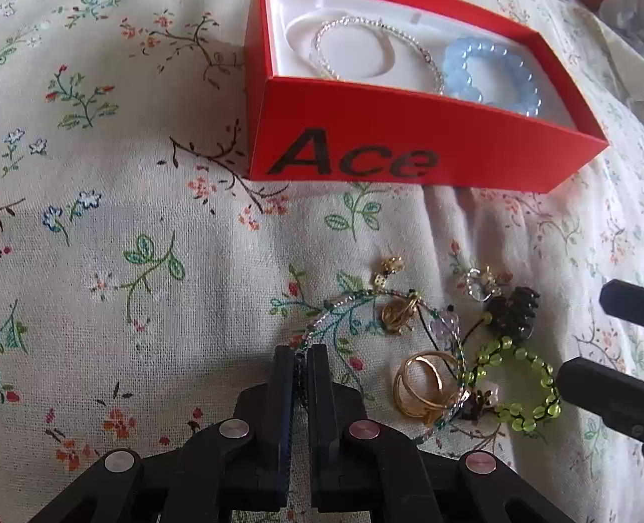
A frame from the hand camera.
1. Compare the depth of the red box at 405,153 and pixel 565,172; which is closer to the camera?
The red box at 405,153.
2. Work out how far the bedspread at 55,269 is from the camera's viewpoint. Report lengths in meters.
0.103m.
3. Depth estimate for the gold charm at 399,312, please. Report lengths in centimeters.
14.2cm.
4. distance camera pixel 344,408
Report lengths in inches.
3.5in.
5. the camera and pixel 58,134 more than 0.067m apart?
Yes.
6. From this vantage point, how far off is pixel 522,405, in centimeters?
13.9cm.
